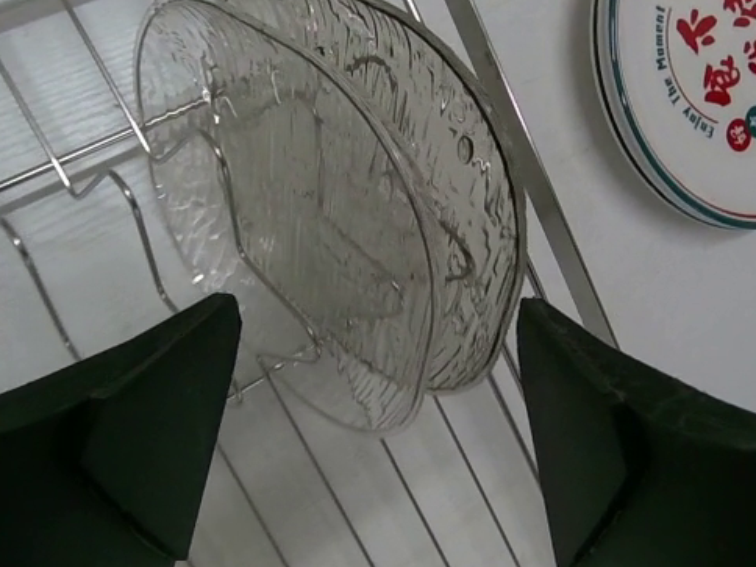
Prompt: A puck slides from the dish rack at pixel column 41, row 252 horizontally toward the left border of the image. Will it go over the image's central vertical line? Return JSON.
Response: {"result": "no"}

Prompt: If you kept only the pixel columns with index below width / 2, would the part of the dish rack at pixel column 41, row 252 still be visible? Return JSON.
Response: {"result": "yes"}

